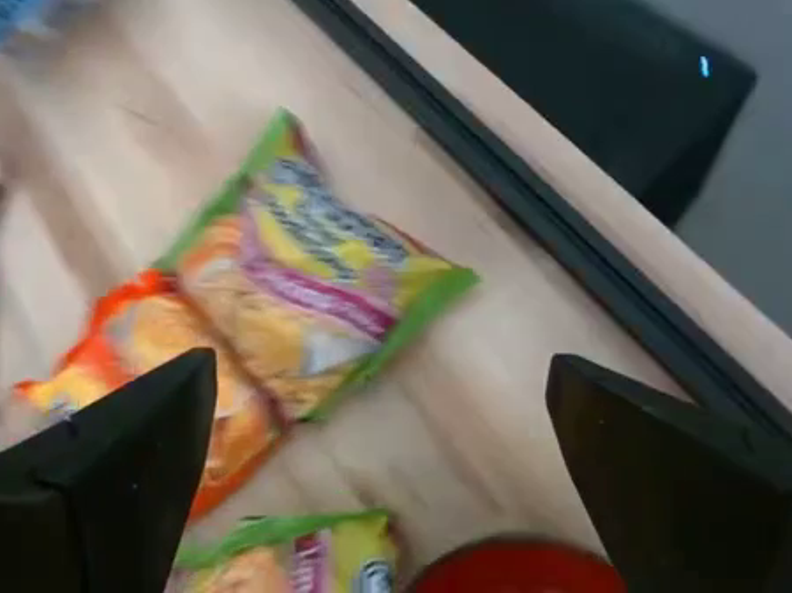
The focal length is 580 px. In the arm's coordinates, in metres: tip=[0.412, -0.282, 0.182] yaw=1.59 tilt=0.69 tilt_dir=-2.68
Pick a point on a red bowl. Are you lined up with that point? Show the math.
Red bowl: pixel (501, 565)
Spot straight below the gripper: (480, 408)
Gap right in the picture ≈ 0.009 m
Gap up in the picture ≈ -0.058 m
Picture right, in the arm's axes = (cos(yaw), sin(yaw)) = (cos(1.59), sin(1.59)) = (-0.019, 1.000)
Picture up, in the arm's axes = (-sin(yaw), cos(yaw)) = (-1.000, -0.019)
Move = gap right × picture right + gap up × picture up = 0.009 × (-0.019, 1.000) + (-0.058) × (-1.000, -0.019) = (0.058, 0.010) m
Goal = tip + move = (0.412, -0.282) + (0.058, 0.010) = (0.470, -0.272) m
Length of the move = √(0.058² + 0.010²) = 0.059 m
Lined up (within 0.02 m)? 0.059 ≥ 0.02, so no
